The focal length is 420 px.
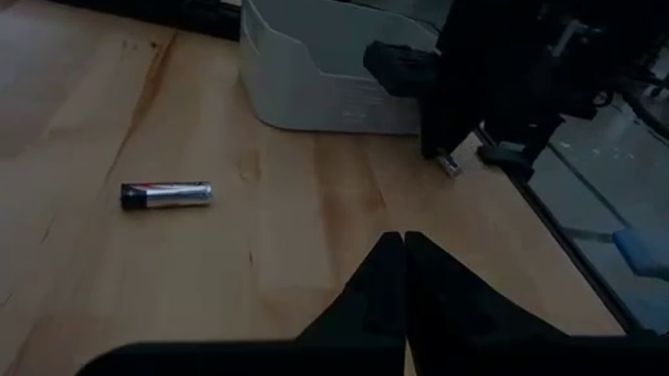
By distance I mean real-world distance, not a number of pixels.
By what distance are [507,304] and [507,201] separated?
0.329 metres

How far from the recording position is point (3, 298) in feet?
0.631

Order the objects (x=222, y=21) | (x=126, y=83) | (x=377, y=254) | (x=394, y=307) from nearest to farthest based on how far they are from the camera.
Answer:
(x=394, y=307) < (x=377, y=254) < (x=126, y=83) < (x=222, y=21)

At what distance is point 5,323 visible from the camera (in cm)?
18.4

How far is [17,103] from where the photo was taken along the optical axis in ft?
0.986

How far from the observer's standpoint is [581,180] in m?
2.420

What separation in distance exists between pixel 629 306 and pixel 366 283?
0.312 metres

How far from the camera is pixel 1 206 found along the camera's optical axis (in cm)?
23.0

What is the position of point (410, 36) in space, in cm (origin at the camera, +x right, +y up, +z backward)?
(8.6, 17.0, -46.3)

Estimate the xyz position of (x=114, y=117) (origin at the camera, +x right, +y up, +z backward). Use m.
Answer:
(-0.160, 0.052, -0.317)

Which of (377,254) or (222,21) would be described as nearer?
(377,254)

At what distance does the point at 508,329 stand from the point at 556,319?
251 mm

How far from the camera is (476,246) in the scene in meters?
0.305

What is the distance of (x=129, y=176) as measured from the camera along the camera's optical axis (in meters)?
0.271

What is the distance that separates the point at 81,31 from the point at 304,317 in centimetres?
36.3

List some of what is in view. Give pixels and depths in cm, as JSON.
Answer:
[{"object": "loose silver-grey battery", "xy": [166, 195], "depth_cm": 25.2}]

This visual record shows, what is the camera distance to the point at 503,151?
1.421ft

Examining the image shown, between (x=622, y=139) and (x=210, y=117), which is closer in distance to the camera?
(x=210, y=117)
